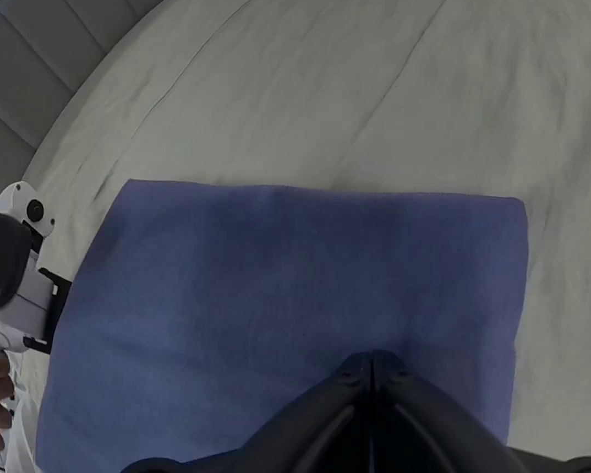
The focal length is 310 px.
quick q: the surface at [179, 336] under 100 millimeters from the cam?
no
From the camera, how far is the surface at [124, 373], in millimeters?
178 millimeters
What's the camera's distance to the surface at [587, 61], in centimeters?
12.9 centimeters
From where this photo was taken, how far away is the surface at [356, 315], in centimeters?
13.8 centimeters
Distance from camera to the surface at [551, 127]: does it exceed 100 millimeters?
yes
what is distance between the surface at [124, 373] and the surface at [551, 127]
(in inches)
11.9 inches
